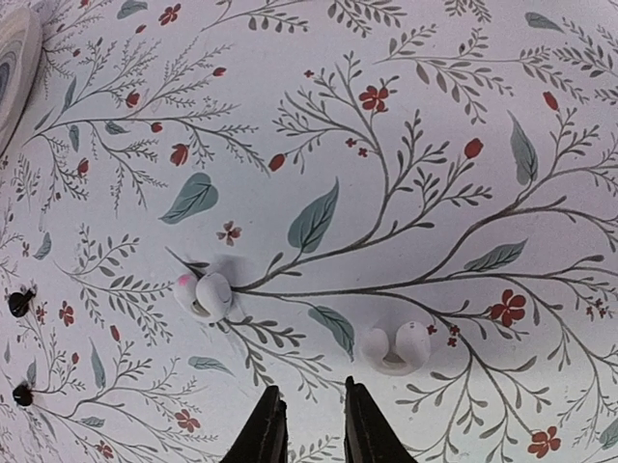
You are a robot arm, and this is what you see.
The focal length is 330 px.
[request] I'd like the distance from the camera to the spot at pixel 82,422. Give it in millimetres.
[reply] 161 mm
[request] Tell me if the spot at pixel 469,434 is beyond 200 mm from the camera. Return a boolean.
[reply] False
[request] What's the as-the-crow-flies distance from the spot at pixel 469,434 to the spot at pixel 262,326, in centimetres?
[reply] 10.7 cm
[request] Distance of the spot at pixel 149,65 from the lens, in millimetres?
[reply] 162 mm
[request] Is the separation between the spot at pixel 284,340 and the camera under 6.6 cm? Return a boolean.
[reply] False
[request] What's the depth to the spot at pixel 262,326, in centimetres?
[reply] 13.8 cm
